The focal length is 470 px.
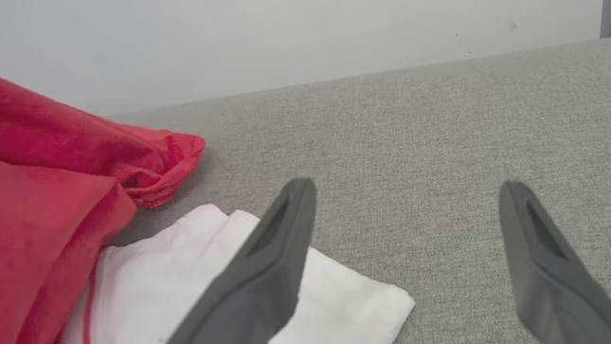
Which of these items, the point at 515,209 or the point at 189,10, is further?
the point at 189,10

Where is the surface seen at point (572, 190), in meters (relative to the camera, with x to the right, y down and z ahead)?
(0.126, 0.010, 0.206)

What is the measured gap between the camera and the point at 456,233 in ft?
0.68

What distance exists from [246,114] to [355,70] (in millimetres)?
223

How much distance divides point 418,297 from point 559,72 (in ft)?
0.67

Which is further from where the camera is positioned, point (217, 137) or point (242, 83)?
point (242, 83)

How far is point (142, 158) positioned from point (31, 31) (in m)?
0.39

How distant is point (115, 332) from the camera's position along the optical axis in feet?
0.68

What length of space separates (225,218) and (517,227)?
179 millimetres

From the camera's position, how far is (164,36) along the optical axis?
54.8cm

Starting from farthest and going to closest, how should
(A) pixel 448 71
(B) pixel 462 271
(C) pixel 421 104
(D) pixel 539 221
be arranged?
(A) pixel 448 71, (C) pixel 421 104, (B) pixel 462 271, (D) pixel 539 221

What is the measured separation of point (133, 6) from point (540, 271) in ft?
1.77

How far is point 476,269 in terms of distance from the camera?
0.19 meters

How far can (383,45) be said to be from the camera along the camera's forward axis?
1.696 ft

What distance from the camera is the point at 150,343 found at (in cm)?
19.8

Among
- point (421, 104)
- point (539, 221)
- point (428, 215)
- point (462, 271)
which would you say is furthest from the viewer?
point (421, 104)

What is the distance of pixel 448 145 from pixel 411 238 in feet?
0.23

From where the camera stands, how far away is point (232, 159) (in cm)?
30.3

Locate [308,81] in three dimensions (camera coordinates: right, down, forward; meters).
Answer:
(0.003, -0.107, 0.556)

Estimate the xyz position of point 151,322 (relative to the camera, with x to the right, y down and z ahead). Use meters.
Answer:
(-0.058, 0.057, 0.205)

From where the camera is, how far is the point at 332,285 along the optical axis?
205mm

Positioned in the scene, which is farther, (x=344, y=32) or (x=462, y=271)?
(x=344, y=32)

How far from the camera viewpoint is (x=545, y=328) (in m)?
0.08
